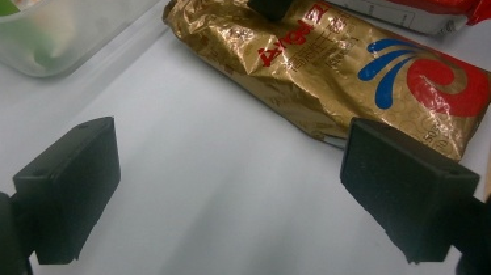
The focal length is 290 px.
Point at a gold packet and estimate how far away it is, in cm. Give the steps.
Pixel: (340, 68)
Endpoints: (167, 5), (472, 134)
Apparent size = √((472 − 167)² + (134 − 5)²) = 331 px
True size ≈ 18.9 cm
Distance = focal length × true size / apparent size = 290 × 18.9 / 331 = 16.6 cm
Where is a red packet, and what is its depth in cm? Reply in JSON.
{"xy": [419, 0], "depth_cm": 17.8}
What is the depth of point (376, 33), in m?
0.16
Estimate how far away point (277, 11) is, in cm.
16.7
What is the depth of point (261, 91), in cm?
16.5
